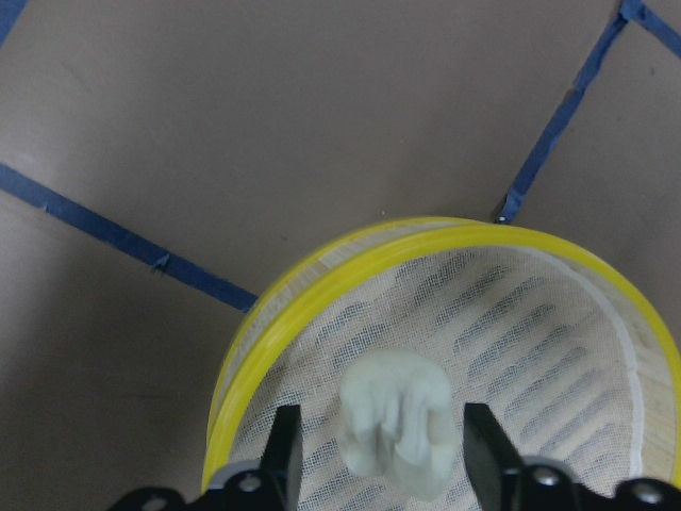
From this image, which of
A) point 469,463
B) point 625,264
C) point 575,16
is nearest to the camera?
point 469,463

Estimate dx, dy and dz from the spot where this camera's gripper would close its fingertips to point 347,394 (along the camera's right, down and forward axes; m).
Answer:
(-0.011, -0.003, 0.035)

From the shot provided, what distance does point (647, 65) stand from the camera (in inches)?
10.49

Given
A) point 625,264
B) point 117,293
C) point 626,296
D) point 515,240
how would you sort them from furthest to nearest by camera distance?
1. point 625,264
2. point 117,293
3. point 626,296
4. point 515,240

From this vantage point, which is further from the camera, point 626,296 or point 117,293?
point 117,293

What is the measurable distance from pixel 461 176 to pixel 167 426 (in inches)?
7.52

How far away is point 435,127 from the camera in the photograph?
0.247 meters

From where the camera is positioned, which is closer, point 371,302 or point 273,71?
point 371,302

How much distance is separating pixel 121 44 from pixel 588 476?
298 millimetres

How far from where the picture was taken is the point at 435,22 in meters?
0.240

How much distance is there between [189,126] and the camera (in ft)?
0.736

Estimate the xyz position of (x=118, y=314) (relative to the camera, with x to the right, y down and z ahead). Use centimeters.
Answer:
(-10.4, 2.6, 22.8)

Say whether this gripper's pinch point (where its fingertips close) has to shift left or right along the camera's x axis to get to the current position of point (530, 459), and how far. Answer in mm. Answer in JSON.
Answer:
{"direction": "right", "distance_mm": 34}

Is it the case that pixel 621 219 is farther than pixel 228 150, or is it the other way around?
pixel 621 219

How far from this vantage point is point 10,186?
0.212m

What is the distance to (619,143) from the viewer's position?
26.8cm

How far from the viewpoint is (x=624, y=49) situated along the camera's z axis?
0.861 feet

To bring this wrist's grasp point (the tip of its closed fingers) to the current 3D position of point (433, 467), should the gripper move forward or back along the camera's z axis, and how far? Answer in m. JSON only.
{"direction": "forward", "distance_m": 0.025}

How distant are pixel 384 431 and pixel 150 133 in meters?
0.163

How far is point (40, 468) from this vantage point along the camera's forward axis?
230 mm

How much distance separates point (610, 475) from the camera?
244 millimetres

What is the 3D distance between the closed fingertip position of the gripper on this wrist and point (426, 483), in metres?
0.045

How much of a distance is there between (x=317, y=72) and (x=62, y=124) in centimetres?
11.5

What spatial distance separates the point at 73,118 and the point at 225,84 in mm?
67

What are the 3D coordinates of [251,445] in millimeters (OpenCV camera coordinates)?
(-36, 74, 194)

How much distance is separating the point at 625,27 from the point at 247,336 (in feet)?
0.825

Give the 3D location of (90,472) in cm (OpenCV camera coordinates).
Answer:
(-12.0, 10.2, 23.4)
